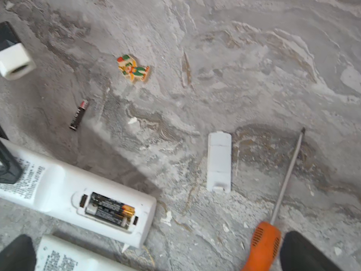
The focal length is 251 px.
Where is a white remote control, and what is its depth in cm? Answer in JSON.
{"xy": [53, 183], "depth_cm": 25.1}
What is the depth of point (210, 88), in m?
0.314
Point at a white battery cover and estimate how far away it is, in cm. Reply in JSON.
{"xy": [219, 162], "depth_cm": 27.4}
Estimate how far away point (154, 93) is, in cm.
33.4
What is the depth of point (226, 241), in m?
0.247
